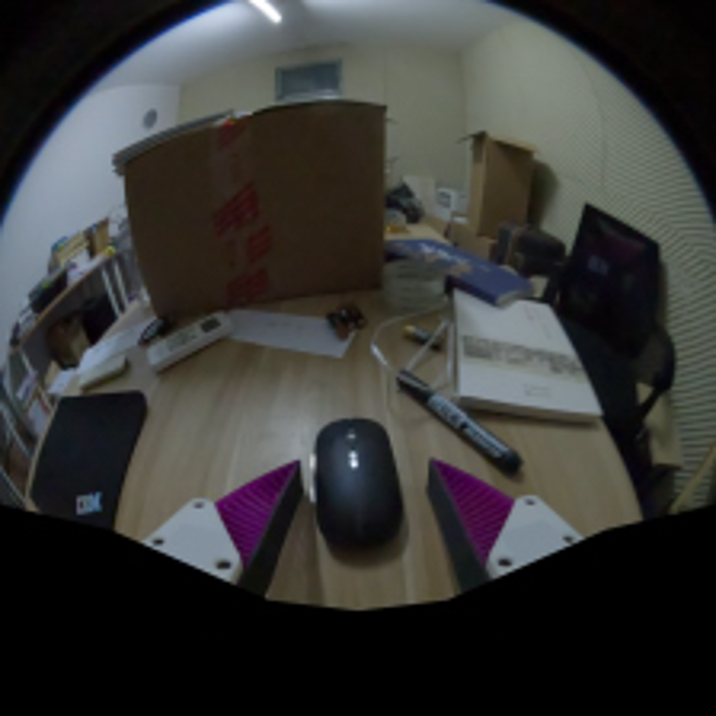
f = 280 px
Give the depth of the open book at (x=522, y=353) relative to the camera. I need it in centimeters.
28.1 cm
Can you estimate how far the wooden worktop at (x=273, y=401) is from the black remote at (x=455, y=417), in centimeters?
16.9 cm
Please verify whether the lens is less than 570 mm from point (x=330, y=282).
yep
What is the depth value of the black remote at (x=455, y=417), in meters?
0.224 m
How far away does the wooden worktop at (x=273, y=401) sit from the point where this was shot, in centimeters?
26.2 cm
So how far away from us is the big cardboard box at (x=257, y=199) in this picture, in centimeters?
31.8 cm
